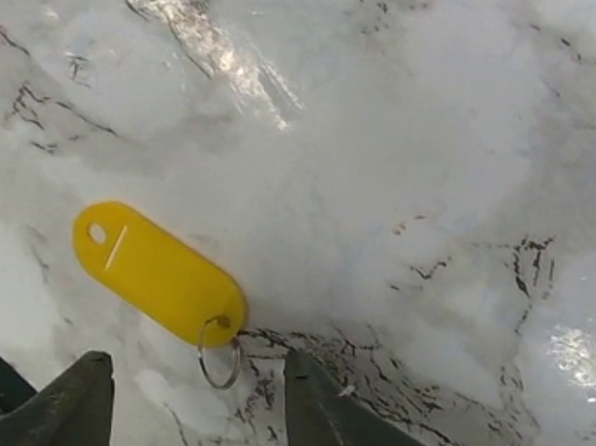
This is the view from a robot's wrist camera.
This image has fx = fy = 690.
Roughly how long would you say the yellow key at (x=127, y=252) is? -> approx. 4.9 centimetres
